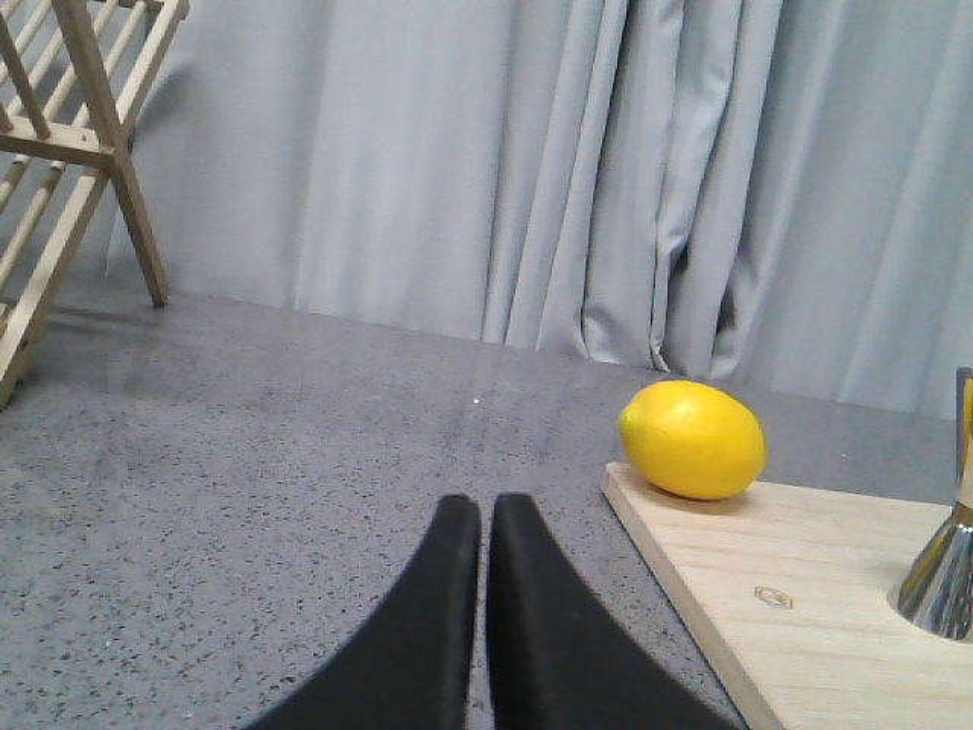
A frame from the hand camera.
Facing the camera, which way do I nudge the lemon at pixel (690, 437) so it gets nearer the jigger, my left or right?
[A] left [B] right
A
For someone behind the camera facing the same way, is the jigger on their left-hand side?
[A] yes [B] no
B
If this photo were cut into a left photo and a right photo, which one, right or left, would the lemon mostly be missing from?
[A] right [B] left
B
